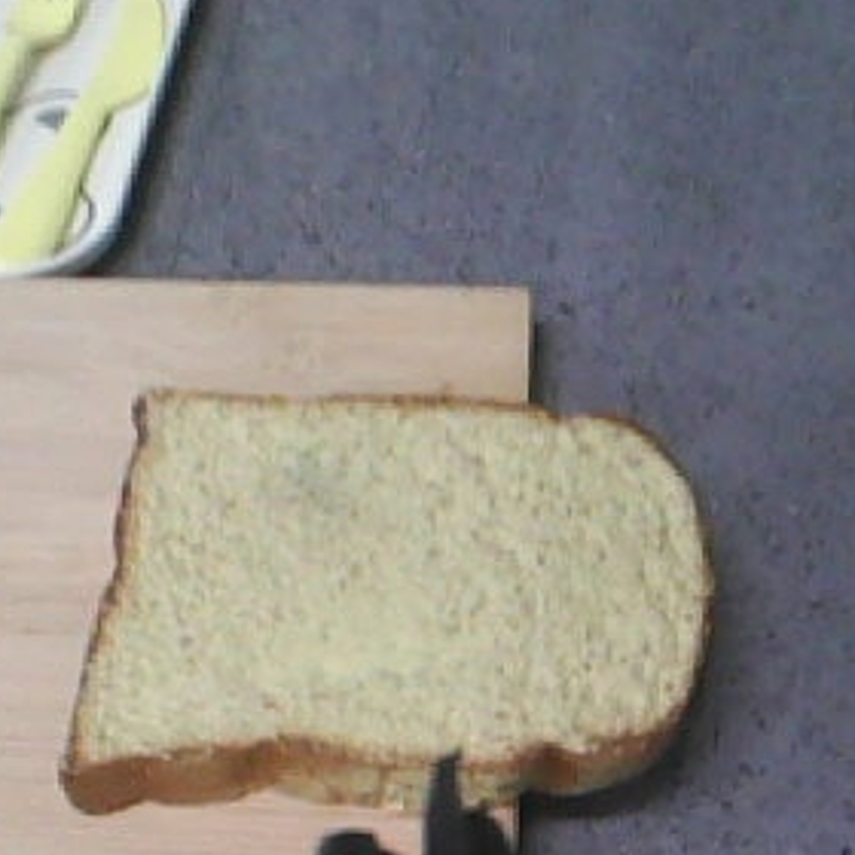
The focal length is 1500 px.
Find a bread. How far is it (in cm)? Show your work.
Position in the image: (367, 587)
Opposite edges: (106, 600), (707, 616)
Size in pixels = √((707 − 106)² + (616 − 600)²) = 601 px
Real size ≈ 13.9 cm
Distance = focal length × real size / size in pixels = 1500 × 13.9 / 601 = 34.7 cm
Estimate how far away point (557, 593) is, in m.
0.346
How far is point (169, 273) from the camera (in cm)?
46.9
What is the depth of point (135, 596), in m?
0.352
